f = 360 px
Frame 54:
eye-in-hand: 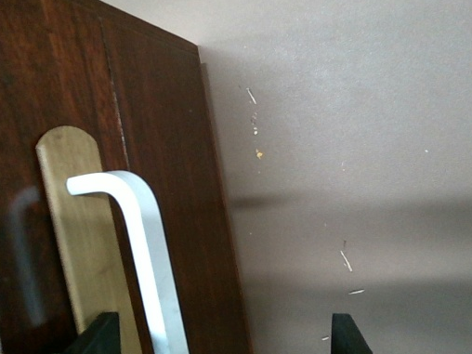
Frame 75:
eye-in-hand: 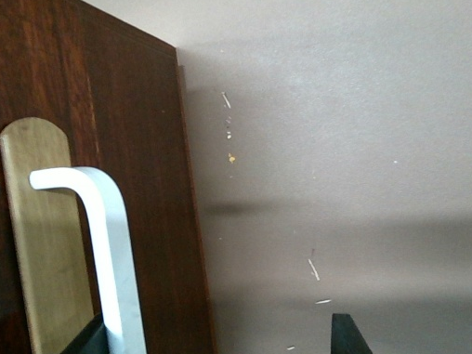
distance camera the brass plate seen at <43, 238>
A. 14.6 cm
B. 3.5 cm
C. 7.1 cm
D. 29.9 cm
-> A. 14.6 cm
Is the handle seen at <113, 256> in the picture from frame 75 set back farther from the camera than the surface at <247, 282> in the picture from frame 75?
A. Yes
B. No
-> B. No
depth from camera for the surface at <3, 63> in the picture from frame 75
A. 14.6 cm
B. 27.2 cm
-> A. 14.6 cm
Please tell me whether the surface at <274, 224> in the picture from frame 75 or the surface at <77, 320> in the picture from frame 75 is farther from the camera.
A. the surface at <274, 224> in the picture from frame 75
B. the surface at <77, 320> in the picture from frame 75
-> A. the surface at <274, 224> in the picture from frame 75
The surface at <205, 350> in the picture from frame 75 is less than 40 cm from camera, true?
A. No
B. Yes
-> B. Yes
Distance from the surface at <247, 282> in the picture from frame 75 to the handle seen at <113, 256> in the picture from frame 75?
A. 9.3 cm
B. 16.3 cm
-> B. 16.3 cm
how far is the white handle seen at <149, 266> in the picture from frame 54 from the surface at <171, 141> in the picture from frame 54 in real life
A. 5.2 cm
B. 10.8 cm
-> B. 10.8 cm
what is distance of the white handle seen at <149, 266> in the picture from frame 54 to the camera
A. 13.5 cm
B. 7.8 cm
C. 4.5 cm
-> A. 13.5 cm
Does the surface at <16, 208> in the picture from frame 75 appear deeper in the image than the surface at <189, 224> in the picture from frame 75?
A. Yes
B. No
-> B. No
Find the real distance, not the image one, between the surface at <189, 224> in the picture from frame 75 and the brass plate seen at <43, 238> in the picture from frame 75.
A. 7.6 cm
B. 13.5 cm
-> B. 13.5 cm
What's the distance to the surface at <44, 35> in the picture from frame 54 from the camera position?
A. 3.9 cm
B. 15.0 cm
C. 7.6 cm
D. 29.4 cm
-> B. 15.0 cm
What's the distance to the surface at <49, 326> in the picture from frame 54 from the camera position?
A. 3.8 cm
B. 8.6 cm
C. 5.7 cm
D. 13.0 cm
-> D. 13.0 cm
